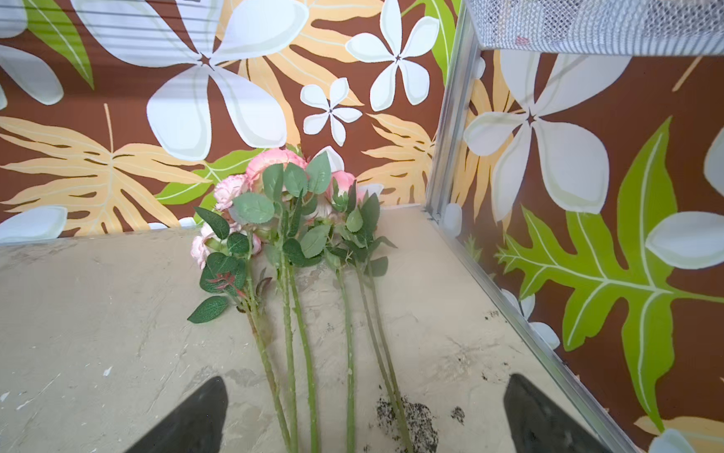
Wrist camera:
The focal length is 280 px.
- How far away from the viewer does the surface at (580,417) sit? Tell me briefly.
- Relative to the camera, the surface at (580,417) sits at a depth of 9.5 in.
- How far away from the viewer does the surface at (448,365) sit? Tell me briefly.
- Relative to the camera, the surface at (448,365) sits at a depth of 10.8 in.
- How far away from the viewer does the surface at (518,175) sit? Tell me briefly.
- Relative to the camera, the surface at (518,175) sits at a depth of 14.9 in.
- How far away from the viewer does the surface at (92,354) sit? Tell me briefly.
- Relative to the camera, the surface at (92,354) sits at a depth of 10.5 in.
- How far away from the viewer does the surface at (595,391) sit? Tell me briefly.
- Relative to the camera, the surface at (595,391) sits at a depth of 11.8 in.
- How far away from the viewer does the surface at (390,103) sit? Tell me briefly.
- Relative to the camera, the surface at (390,103) sits at a depth of 18.4 in.
